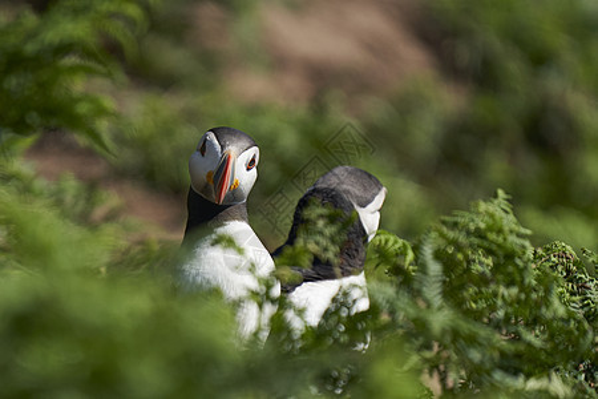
distance the puffin at pixel x=227, y=230 and point x=96, y=310
Measure in centimeters. 22.9 cm
I'd like to know the distance between point x=495, y=253 and point x=584, y=303. Measure in centimeters. 8.4 cm
Point x=584, y=303 is how far from the camera? Measure in centimeters. 81.2 cm
Compare the depth of the puffin at pixel x=227, y=230 and point x=96, y=310; which is closer to the camera? point x=96, y=310
What's the depth to point x=432, y=286? Measure in centimeters. 73.5 cm
What's the distance to point x=495, y=253 from the camera position? Measure in centimeters. 80.4 cm
